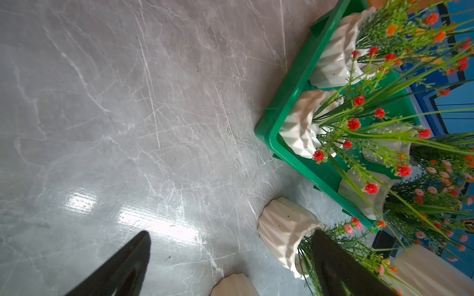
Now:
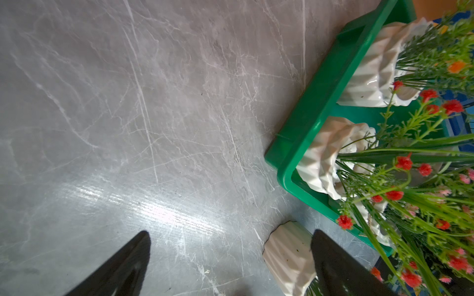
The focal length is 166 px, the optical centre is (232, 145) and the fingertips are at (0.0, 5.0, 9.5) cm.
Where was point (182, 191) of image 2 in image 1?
[181, 158]
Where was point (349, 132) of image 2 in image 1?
[322, 96]
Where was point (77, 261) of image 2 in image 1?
[85, 219]
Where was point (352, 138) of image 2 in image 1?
[324, 100]
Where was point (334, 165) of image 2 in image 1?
[311, 124]
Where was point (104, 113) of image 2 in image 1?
[115, 82]
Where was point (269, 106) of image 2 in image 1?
[256, 85]
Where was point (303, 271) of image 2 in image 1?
[294, 232]
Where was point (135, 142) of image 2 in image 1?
[141, 109]
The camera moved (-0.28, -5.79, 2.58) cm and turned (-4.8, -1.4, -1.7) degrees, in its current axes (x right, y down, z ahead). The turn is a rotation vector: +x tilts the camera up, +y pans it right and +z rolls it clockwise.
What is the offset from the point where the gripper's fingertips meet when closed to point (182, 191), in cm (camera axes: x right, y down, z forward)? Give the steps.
Match in image 1: (181, 158)
Lens distortion: small
With the camera's turn undone = (181, 158) rotated by (4.8, 1.4, 1.7) degrees = (185, 143)
Shift in y = 143 - 191 = -48 px
Pixels from centre = 143 - 145 = -2 px
Depth = (focal length * move down - pixels from centre * move ahead) / shift = (166 * (-5.79) - (-2) * 2.58) / (-48) = (-961.14 - (-5.16)) / (-48) = -955.98 / (-48) = 19.9 cm
Right of the camera ≈ -6.0 cm
Down from the camera ≈ 5.2 cm
Offset = (right, down, depth) - fingertips = (-6.0, 5.2, 19.9) - (0.0, 5.0, 9.5) = (-6.0, 0.2, 10.4) cm
Is that point where the fingertips would close? no
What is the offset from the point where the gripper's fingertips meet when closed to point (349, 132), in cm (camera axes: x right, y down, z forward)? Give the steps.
Match in image 1: (322, 96)
Lens distortion: small
With the camera's turn undone = (322, 96) rotated by (4.8, 1.4, 1.7) degrees = (332, 83)
Shift in y = 83 - 132 = -49 px
Pixels from centre = 83 - 145 = -62 px
Depth = (focal length * move down - pixels from centre * move ahead) / shift = (166 * (-5.79) - (-62) * 2.58) / (-49) = (-961.14 - (-159.96)) / (-49) = -801.18 / (-49) = 16.4 cm
Right of the camera = (x - centre x) * depth / focal length = (349 - 232) * 16.4 / 166 = 11.6 cm
Down from the camera = (y - centre y) * depth / focal length = (132 - 145) * 16.4 / 166 = -1.3 cm
Offset = (right, down, depth) - fingertips = (11.6, -1.3, 16.4) - (0.0, 5.0, 9.5) = (11.6, -6.3, 6.9) cm
Is that point where the fingertips would close? no
